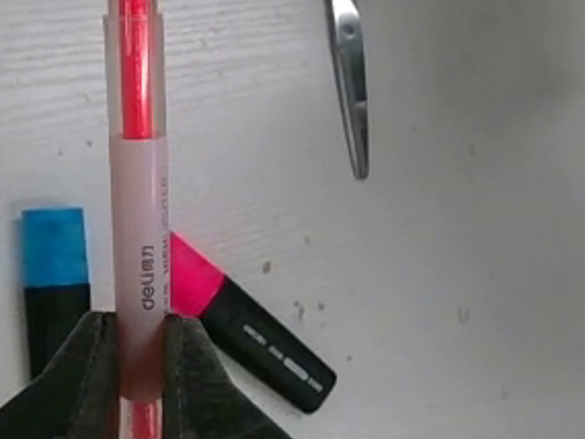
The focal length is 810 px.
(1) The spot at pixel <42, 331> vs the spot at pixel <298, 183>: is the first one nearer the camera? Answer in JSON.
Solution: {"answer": true}
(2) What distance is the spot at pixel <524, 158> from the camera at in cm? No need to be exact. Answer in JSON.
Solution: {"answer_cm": 44}
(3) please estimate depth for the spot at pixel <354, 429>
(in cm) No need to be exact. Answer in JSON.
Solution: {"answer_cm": 38}
